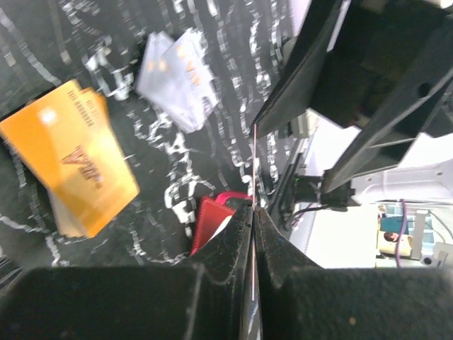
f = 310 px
the orange credit card at pixel (58, 134) - width (inches): 2.3
length of the orange credit card at pixel (58, 134) (inches): 3.6
the orange credit card at pixel (58, 134) depth value (inches): 7.2
